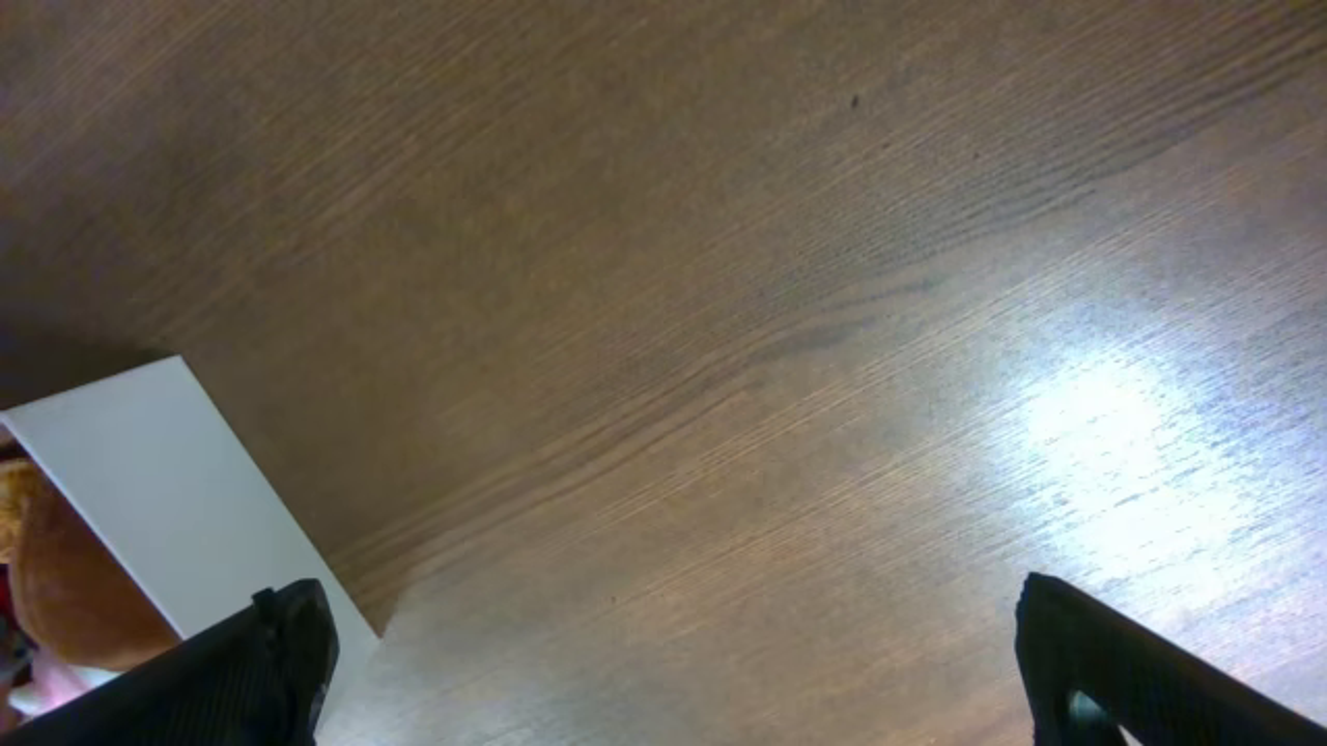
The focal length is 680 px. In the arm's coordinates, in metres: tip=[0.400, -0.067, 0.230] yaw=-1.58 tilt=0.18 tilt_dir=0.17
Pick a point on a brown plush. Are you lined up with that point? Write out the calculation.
Brown plush: at (90, 618)
Where the gripper would land: (677, 321)
Offset right in the image ≈ -0.266 m
Offset up in the image ≈ -0.127 m
Image right, in the arm's axes = (cos(yaw), sin(yaw)) = (cos(-1.58), sin(-1.58)) = (-0.009, -1.000)
Image up, in the arm's axes = (-sin(yaw), cos(yaw)) = (1.000, -0.009)
Move = offset right × image right + offset up × image up = -0.266 × (-0.009, -1.000) + (-0.127) × (1.000, -0.009) = (-0.125, 0.267) m
Goal = tip + move = (0.400, -0.067) + (-0.125, 0.267) = (0.275, 0.200) m
Distance to move = √((-0.125)² + 0.267²) = 0.295 m
Lined up (within 0.02 m)? 0.295 ≥ 0.02, so no
